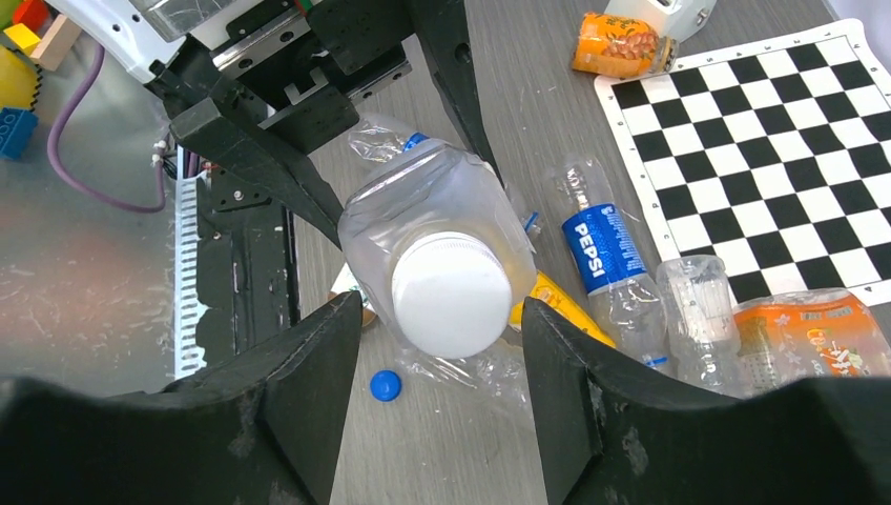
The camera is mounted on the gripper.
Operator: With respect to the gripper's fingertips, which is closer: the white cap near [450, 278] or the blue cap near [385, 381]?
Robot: the white cap
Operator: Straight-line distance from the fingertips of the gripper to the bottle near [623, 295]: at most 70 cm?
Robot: yes
